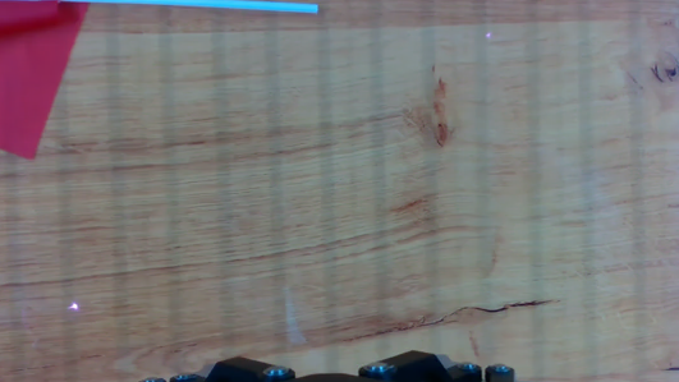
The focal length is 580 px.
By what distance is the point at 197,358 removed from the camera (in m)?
0.437

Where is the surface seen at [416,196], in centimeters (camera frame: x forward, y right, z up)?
(44.5, 5.9, -0.4)

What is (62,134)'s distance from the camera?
43.8 centimetres

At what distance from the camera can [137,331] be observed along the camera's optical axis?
0.437 m

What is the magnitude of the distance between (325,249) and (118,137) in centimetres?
17.9

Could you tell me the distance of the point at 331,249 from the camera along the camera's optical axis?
44.2 centimetres

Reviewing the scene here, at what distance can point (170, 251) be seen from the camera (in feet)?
1.439

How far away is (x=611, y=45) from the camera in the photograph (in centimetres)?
45.1

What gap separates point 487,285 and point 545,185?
0.088 meters

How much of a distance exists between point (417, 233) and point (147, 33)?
0.255m

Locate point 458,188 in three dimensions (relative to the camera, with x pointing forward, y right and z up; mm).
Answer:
(446, 91, 2)

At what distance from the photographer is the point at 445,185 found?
0.445 m

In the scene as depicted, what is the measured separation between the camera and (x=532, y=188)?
44.7 cm

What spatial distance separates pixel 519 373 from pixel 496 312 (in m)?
0.051

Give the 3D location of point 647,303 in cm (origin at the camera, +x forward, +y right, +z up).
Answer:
(44.8, 23.8, -8.7)

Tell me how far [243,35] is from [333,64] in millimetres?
71

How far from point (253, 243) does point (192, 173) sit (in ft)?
0.233

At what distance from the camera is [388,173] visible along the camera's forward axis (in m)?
0.444
